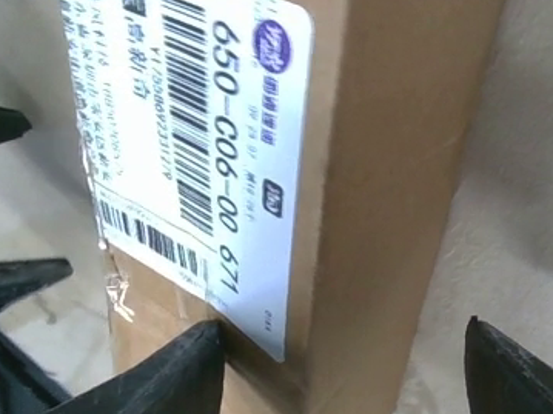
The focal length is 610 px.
Is the white label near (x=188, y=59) rightward of where the gripper currently is? Return JSON.
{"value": false}
fingers to the box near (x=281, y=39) how far
Report lengths in cm. Return JSON.
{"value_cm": 7.6}
What is the forward (approach-axis) distance from the jaw tips to the white label in cm? Return JSON.
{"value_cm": 1.4}
